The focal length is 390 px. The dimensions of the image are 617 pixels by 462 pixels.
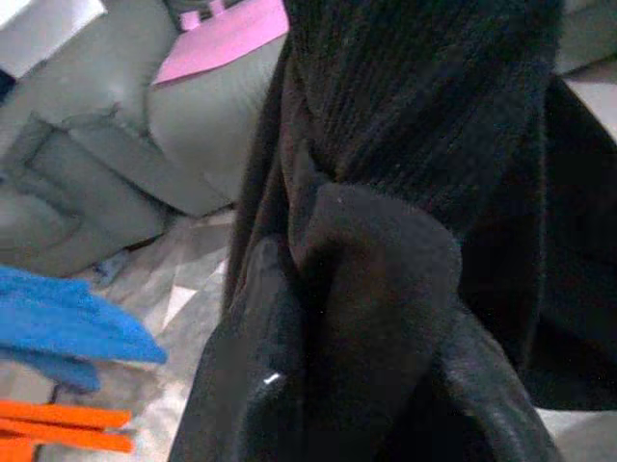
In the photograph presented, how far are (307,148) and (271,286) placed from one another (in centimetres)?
2.6

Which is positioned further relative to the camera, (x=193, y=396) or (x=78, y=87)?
(x=78, y=87)

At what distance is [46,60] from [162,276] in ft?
2.10

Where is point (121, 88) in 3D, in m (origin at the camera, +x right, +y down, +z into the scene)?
(-0.407, -0.312, 0.839)

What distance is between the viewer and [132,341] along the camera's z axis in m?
0.85

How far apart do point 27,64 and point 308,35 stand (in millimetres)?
1196

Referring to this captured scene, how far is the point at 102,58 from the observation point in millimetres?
867

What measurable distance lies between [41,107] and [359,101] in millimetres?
1015

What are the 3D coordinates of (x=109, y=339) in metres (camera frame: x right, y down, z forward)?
(-0.425, 0.226, 0.824)

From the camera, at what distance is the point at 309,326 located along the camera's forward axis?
0.07 metres

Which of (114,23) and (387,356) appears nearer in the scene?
(387,356)

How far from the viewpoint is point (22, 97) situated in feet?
2.93

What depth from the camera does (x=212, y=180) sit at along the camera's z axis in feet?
3.29

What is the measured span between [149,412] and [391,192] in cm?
107.4

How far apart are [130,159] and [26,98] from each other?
252 millimetres

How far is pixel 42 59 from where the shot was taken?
0.97 meters

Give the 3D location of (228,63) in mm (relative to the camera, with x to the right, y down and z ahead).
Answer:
(-177, -362, 832)

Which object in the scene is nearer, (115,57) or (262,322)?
(262,322)

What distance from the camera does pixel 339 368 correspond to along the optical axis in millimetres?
61

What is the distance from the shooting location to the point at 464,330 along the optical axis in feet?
0.20

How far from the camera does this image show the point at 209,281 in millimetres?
1092
